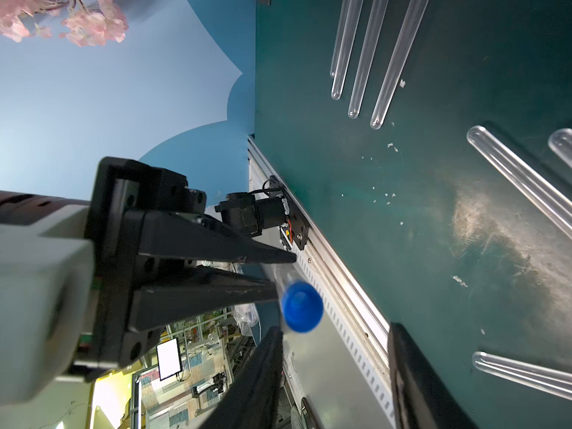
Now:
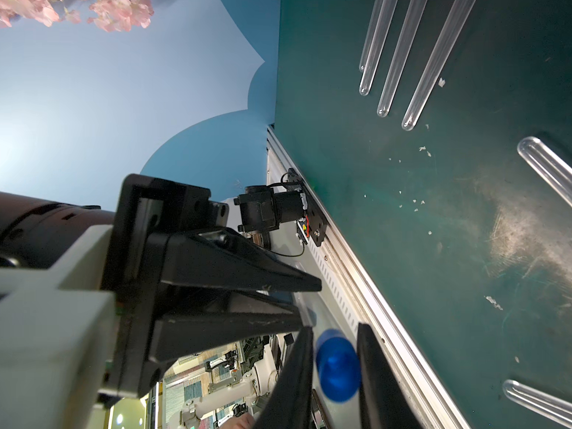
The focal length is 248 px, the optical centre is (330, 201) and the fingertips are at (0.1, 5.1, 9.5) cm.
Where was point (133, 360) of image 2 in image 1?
[113, 330]
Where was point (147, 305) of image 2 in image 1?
[126, 275]
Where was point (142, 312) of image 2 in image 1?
[121, 283]
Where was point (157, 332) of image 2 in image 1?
[136, 302]
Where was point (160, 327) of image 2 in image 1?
[139, 297]
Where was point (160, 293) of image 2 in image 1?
[139, 267]
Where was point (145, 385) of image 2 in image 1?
[125, 356]
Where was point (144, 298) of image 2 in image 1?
[122, 269]
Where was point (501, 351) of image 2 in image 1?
[469, 326]
